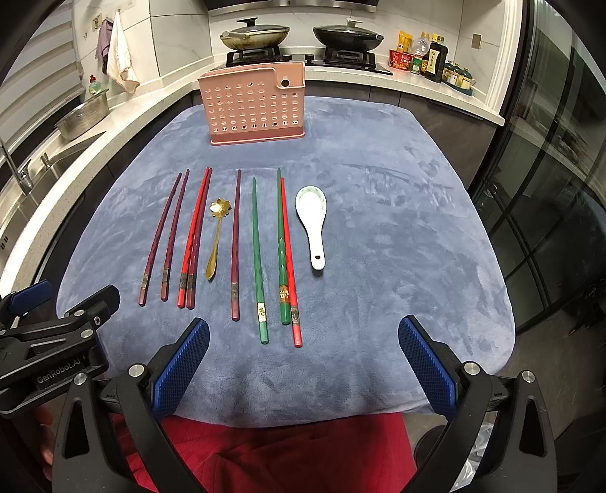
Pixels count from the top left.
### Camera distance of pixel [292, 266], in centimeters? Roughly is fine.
I'd say 25 centimeters.

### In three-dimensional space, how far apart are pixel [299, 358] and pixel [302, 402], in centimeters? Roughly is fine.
Roughly 4 centimeters in a straight line.

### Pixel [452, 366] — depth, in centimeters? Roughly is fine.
Roughly 7 centimeters.

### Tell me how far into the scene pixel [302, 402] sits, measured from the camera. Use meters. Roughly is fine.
Roughly 0.18 meters from the viewpoint.

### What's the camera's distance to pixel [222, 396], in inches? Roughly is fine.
7 inches or so.

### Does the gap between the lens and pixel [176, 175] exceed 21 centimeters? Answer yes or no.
yes

